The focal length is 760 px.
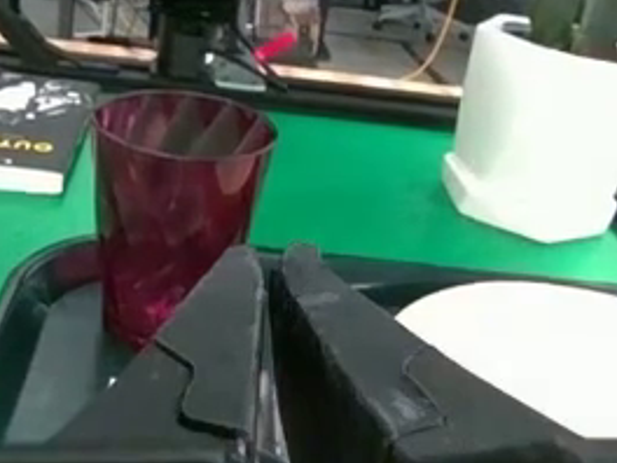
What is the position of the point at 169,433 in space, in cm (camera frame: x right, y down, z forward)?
(-1.1, 1.6, 6.0)

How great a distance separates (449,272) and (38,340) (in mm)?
242

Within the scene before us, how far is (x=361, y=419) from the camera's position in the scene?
6.7cm

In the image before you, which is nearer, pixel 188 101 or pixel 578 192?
pixel 188 101

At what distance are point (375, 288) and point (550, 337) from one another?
9.6cm

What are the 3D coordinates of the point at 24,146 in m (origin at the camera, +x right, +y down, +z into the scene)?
(-0.214, -0.064, 0.548)

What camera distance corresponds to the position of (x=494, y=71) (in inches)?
22.57

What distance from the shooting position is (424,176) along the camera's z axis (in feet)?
2.225

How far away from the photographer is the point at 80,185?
0.543 metres

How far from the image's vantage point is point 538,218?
59.9cm

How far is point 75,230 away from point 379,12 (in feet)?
15.654

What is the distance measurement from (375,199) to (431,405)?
55.6cm

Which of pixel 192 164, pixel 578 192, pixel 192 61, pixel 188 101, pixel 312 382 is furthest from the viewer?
pixel 192 61

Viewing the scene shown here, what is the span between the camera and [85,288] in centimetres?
42.0

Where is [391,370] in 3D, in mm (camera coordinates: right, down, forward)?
(7, 12, 72)

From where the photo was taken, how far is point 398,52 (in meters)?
4.690

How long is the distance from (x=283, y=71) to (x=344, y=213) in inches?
12.15

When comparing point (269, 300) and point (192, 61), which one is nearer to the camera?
point (269, 300)

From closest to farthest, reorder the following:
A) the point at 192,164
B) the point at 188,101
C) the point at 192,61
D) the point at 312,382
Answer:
1. the point at 312,382
2. the point at 192,164
3. the point at 188,101
4. the point at 192,61

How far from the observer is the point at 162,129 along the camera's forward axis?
39.2 cm

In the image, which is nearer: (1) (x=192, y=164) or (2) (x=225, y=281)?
(2) (x=225, y=281)

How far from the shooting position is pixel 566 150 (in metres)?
0.570

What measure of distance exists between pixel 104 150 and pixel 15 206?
191mm
